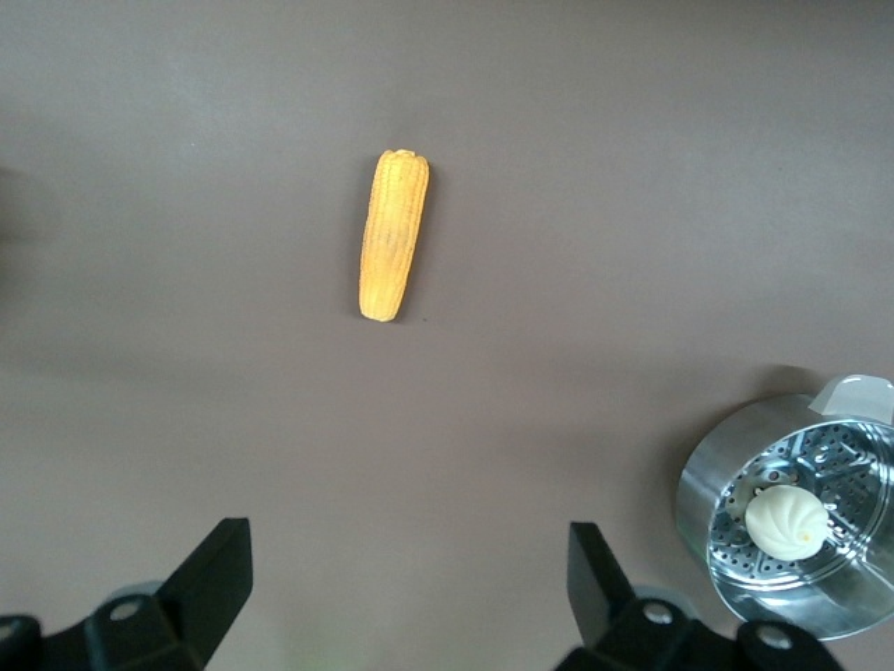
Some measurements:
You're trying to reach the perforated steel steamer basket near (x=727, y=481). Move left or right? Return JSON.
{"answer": "right"}
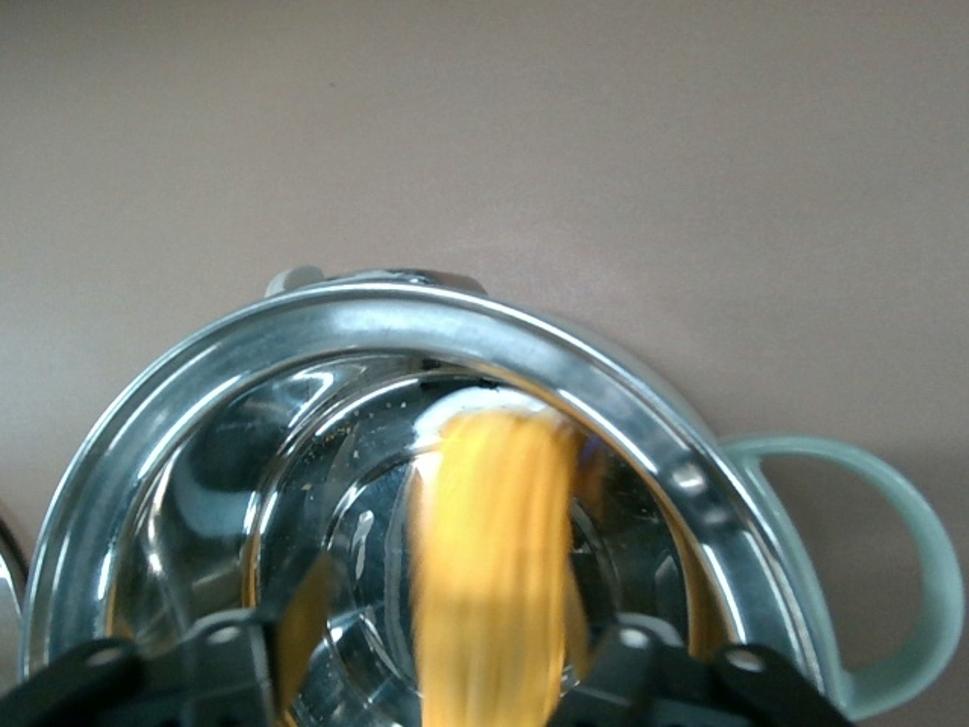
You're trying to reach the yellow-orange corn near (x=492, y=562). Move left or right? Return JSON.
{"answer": "right"}
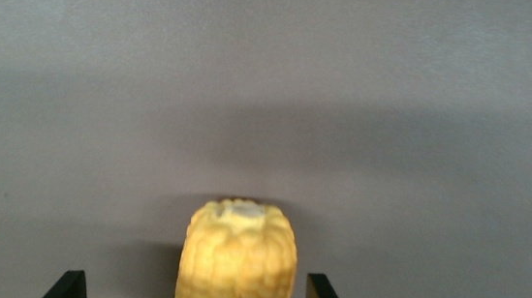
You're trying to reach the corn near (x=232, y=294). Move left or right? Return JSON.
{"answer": "right"}
